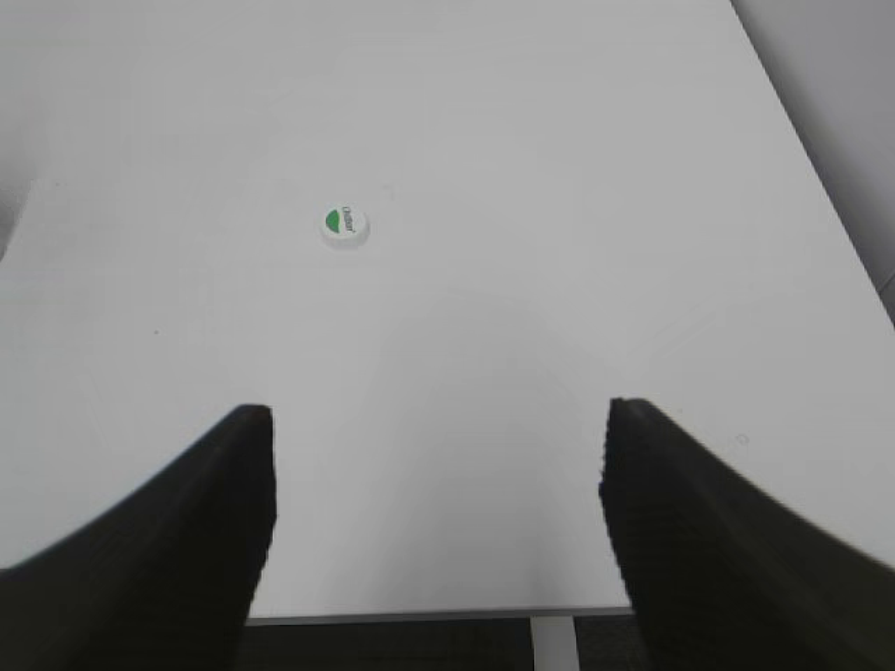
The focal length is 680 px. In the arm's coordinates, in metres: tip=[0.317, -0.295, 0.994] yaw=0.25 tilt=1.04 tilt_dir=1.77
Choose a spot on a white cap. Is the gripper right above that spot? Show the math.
White cap: pixel (343, 224)
Going straight down, the gripper lands at: (391, 661)
Error right in the image: about -0.039 m
Error up in the image: about 0.255 m
Image right, in the arm's axes = (cos(yaw), sin(yaw)) = (cos(0.25), sin(0.25)) = (0.969, 0.247)
Image up, in the arm's axes = (-sin(yaw), cos(yaw)) = (-0.247, 0.969)
Move = error right * image right + error up * image up = -0.039 * (0.969, 0.247) + 0.255 * (-0.247, 0.969) = (-0.101, 0.237) m
New position = tip + move = (0.317, -0.295) + (-0.101, 0.237) = (0.216, -0.058) m
Length of the move = sqrt((-0.101)^2 + 0.237^2) = 0.258 m
Lined up (within 0.02 m)? 0.258 >= 0.02, so no
